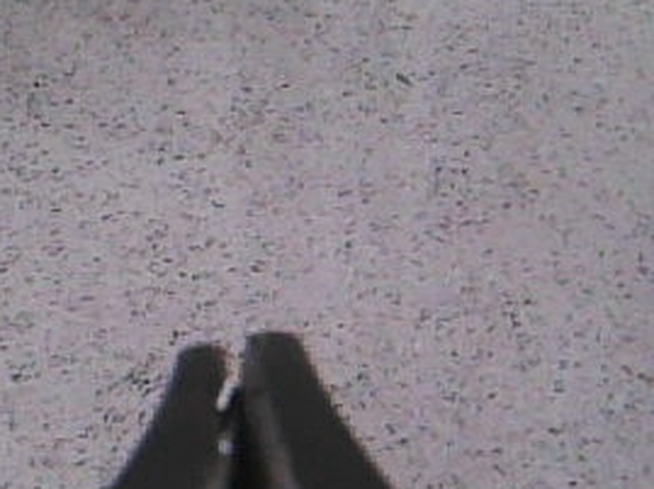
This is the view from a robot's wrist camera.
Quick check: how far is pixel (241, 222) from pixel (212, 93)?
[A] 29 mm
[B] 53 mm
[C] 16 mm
B
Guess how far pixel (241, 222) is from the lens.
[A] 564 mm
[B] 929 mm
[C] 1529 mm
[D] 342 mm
D
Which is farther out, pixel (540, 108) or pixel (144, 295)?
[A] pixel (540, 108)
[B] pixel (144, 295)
A
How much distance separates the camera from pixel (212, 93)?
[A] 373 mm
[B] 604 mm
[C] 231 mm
A
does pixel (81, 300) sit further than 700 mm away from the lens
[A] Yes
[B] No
B
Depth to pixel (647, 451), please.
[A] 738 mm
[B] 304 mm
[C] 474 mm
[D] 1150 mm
B
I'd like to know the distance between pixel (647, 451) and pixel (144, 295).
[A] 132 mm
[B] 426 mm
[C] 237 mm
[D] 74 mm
A
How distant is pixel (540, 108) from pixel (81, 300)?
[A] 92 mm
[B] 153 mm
B
